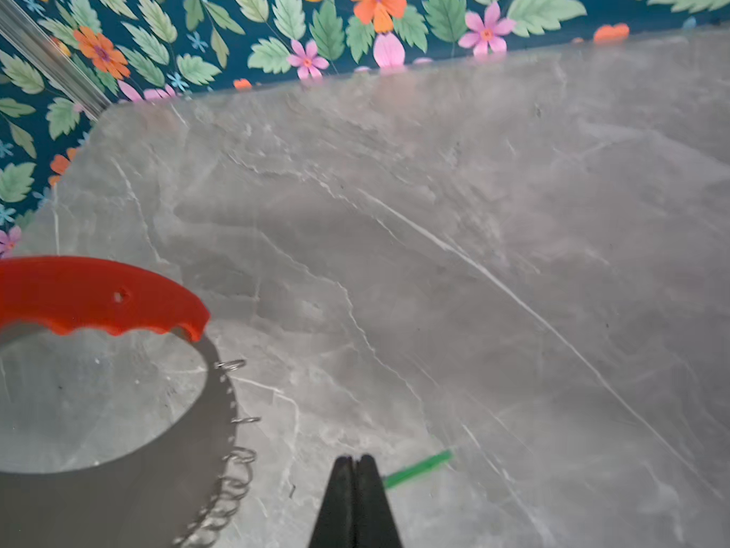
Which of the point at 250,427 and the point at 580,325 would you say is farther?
the point at 250,427

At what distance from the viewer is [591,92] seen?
357 mm

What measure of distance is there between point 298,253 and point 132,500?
0.255 meters

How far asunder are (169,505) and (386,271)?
10.41 inches

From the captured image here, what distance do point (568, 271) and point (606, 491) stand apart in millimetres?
142

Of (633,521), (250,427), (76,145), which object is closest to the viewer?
(633,521)

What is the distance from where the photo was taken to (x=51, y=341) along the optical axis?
425 mm

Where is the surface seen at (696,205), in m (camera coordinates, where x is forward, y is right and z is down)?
(0.285, 0.256, -0.050)

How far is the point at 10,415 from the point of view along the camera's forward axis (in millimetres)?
393

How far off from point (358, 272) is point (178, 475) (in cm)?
23.1

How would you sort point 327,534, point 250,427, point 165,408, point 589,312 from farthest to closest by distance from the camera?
point 165,408 > point 250,427 > point 589,312 > point 327,534

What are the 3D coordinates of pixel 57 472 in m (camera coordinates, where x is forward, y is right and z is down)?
(0.344, -0.301, 0.182)

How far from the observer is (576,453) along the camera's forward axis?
9.44 inches

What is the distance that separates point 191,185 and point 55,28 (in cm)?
38.9

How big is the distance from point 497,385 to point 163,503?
291 millimetres

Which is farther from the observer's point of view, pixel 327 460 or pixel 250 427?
pixel 250 427

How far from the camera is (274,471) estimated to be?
287 millimetres

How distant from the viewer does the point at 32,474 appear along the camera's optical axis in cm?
35.2

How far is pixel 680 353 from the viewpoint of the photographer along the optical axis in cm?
24.7

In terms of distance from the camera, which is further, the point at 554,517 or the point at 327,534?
the point at 554,517

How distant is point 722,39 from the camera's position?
1.121 feet

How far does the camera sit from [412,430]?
0.894 feet

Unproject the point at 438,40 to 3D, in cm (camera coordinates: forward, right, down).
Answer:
(44.9, 9.2, -27.4)
